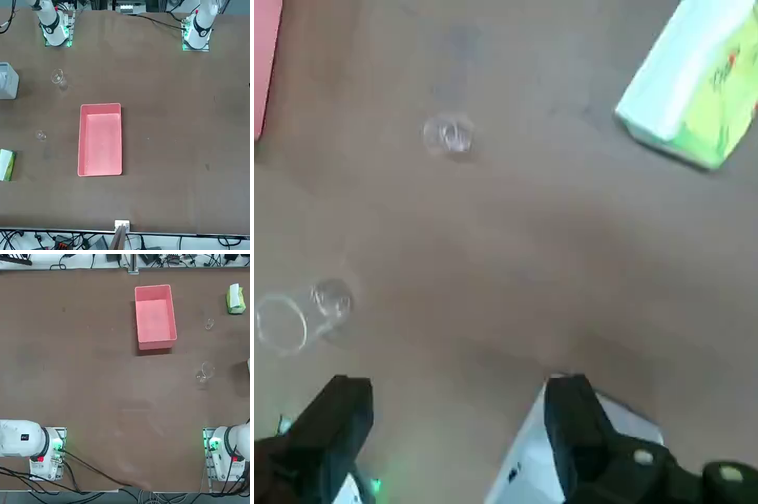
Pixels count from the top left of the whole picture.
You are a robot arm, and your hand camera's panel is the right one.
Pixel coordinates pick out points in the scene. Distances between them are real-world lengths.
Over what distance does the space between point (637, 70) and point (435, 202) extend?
259 millimetres

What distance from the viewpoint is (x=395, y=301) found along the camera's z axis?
53.3 centimetres

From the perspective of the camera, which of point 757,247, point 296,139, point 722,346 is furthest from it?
point 296,139

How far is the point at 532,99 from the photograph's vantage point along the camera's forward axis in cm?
43.2

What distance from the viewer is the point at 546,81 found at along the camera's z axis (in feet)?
1.393

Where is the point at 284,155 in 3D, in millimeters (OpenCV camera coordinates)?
(-301, -132, 535)

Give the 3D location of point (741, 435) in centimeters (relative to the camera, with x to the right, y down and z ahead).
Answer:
(25.4, 19.8, 44.4)

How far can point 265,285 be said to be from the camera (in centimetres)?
59.3

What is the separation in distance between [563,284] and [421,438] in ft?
1.029

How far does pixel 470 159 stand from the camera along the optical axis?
0.464 m

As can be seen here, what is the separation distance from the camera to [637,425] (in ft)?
1.458

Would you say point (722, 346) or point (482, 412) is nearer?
point (722, 346)

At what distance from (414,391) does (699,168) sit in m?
0.445

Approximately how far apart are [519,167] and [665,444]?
0.359 metres

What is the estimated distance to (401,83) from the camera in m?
0.468

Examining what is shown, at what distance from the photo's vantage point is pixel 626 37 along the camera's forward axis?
0.396 meters

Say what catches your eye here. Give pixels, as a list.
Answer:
- small beaker [451, 134]
- wider clear glass beaker [294, 315]

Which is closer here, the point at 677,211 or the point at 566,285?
the point at 677,211
